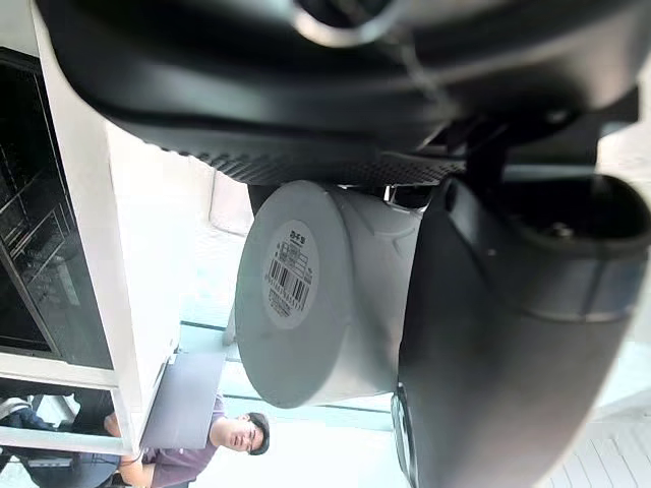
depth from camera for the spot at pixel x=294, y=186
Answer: approx. 83 mm
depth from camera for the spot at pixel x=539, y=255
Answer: approx. 41 mm
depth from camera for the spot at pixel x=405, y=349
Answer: approx. 68 mm
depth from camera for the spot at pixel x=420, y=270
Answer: approx. 61 mm
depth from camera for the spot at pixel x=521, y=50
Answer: approx. 37 mm
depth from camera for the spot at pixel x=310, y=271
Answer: approx. 76 mm
